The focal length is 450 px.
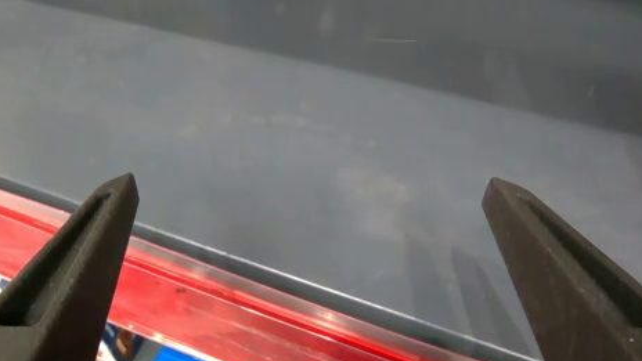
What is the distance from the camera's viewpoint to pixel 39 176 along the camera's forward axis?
0.19 metres

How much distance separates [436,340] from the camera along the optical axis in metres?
0.15

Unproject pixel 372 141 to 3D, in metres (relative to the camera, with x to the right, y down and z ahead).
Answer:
(0.023, -0.017, 0.209)

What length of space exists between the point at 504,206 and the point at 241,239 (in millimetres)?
95

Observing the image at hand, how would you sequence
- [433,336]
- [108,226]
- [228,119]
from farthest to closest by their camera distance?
[228,119], [433,336], [108,226]

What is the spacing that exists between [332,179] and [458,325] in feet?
0.25

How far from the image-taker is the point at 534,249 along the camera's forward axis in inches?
4.02

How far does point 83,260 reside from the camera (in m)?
0.08

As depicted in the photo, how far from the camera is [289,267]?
165 millimetres

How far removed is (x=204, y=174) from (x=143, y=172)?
0.087 feet

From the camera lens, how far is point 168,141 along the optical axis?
20.3 centimetres

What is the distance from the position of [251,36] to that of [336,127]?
86 millimetres

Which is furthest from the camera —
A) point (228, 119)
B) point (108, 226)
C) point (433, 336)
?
point (228, 119)

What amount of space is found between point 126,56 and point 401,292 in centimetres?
19.0

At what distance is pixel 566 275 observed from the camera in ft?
0.30

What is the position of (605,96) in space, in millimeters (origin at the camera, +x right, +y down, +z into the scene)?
(142, -42, 242)

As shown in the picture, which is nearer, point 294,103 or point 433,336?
point 433,336

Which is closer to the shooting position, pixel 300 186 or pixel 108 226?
pixel 108 226

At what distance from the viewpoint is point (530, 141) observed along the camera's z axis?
0.22 m

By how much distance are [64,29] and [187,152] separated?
129 mm

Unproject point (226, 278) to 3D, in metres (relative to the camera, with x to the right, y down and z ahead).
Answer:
(-0.034, 0.035, 0.158)

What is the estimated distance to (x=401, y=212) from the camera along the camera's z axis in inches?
7.22

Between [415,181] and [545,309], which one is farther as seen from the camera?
[415,181]
